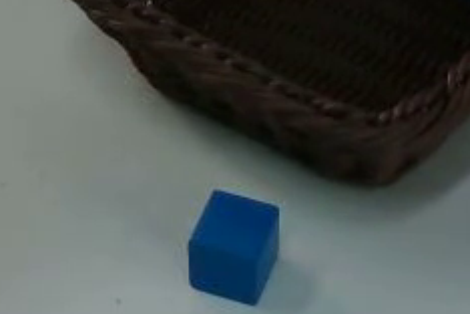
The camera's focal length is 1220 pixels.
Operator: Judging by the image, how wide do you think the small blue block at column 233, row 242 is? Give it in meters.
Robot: 0.035 meters.
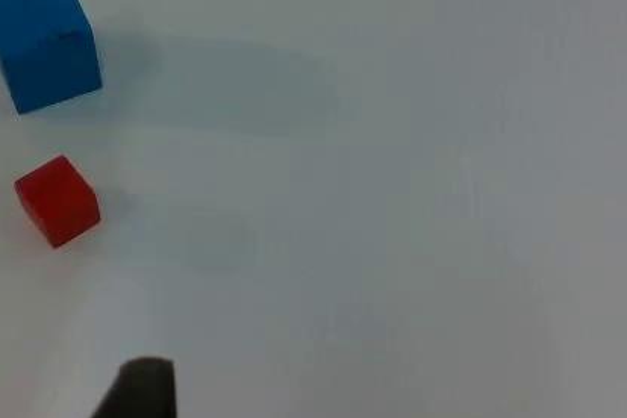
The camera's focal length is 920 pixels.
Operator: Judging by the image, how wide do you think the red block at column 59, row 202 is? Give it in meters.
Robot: 0.030 meters.
